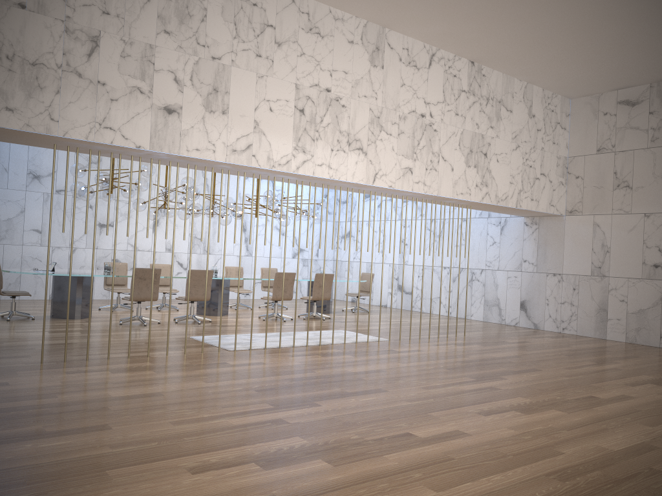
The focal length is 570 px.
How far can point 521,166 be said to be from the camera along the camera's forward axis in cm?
1124

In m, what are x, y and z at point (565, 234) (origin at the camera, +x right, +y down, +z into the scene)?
(4.99, -0.28, 12.20)

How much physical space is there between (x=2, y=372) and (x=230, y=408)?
2.64 meters

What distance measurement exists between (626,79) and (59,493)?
37.3 feet

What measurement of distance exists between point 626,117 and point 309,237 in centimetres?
958

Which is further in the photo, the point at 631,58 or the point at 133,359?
the point at 631,58

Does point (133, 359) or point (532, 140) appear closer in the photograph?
point (133, 359)

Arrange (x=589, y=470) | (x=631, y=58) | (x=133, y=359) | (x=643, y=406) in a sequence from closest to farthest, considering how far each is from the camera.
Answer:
(x=589, y=470), (x=643, y=406), (x=133, y=359), (x=631, y=58)

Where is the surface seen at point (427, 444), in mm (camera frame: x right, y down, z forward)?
(711, 1457, 4244)

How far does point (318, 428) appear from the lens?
14.8 ft

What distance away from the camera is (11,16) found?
5884mm

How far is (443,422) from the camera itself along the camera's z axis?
4872 mm

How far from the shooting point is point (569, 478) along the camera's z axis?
370 cm

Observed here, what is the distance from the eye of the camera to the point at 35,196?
13.3 m

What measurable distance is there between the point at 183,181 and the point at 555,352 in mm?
7340

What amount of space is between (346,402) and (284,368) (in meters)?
1.59

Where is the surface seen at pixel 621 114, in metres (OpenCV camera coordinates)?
(5.77, -2.65, 11.39)

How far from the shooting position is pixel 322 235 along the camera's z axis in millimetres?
18274

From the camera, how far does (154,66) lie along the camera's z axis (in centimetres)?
680

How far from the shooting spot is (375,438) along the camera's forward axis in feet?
14.2

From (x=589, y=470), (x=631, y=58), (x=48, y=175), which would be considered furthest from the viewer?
(x=48, y=175)

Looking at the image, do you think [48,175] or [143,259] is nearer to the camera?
[48,175]

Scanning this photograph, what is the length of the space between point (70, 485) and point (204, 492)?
748 millimetres
